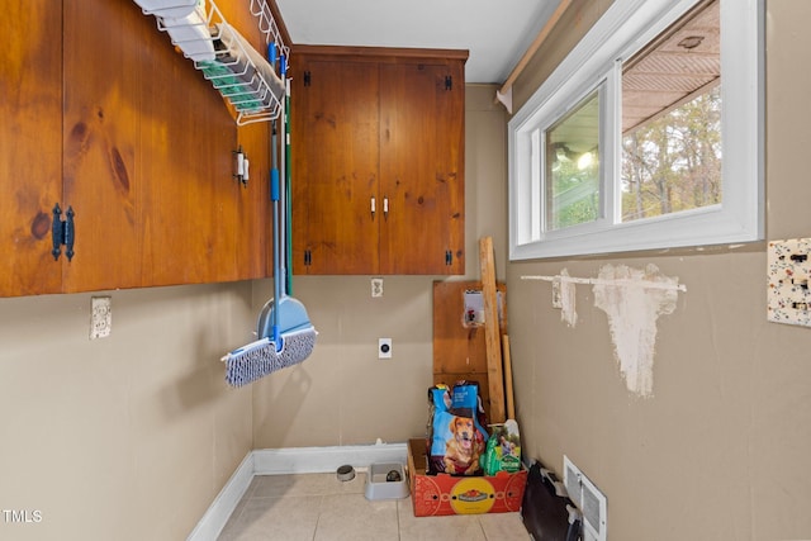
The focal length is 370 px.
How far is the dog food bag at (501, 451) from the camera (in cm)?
174.6
